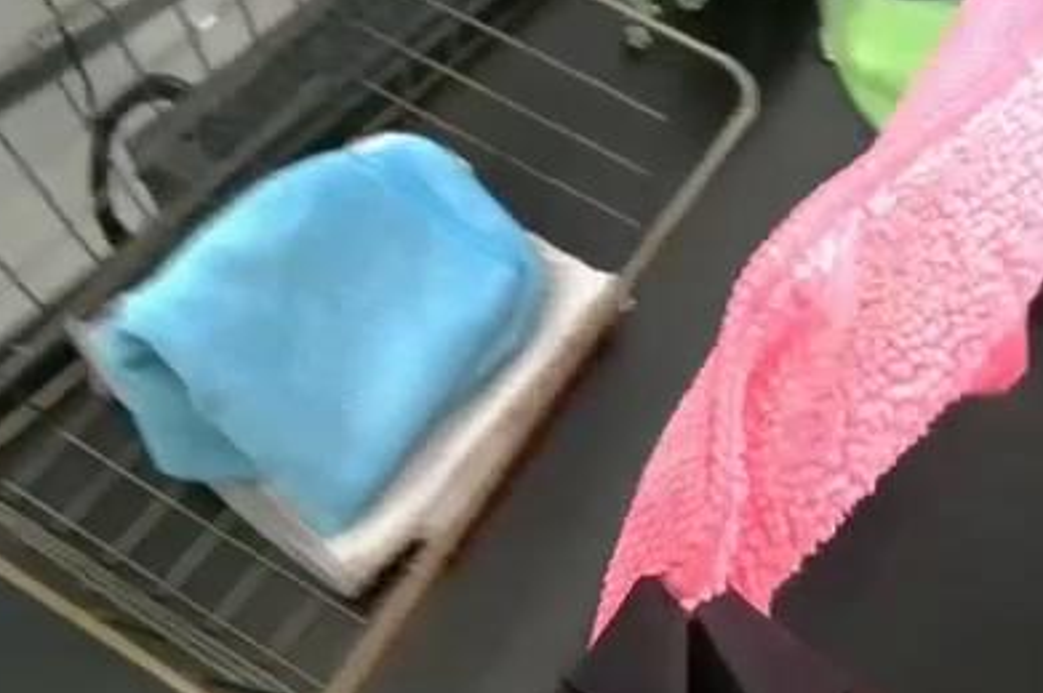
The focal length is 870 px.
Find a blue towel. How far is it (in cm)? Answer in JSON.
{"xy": [340, 305], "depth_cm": 32.7}
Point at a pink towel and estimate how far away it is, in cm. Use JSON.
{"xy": [873, 326], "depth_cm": 13.2}
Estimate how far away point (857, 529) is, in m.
0.39
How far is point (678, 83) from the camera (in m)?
0.49
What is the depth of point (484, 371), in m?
0.36
